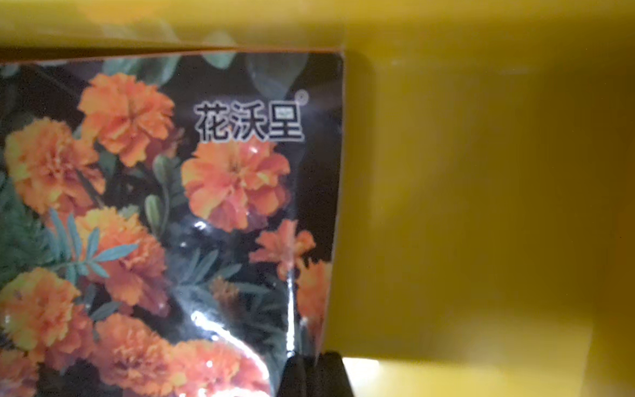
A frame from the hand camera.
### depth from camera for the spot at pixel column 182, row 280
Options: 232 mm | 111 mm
111 mm

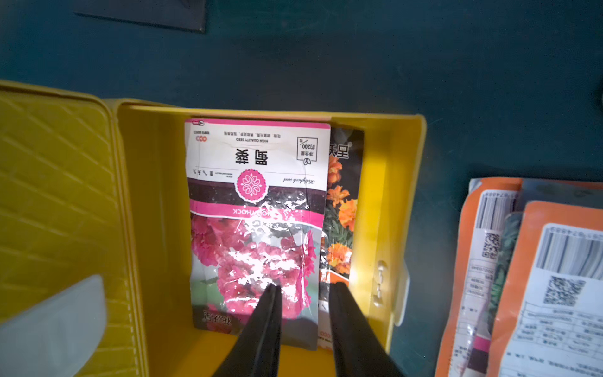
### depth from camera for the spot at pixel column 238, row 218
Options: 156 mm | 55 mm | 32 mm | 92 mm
156 mm

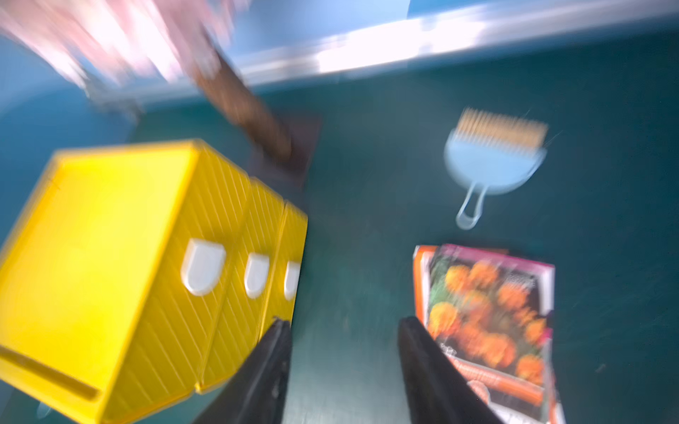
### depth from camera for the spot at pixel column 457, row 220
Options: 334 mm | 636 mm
334 mm

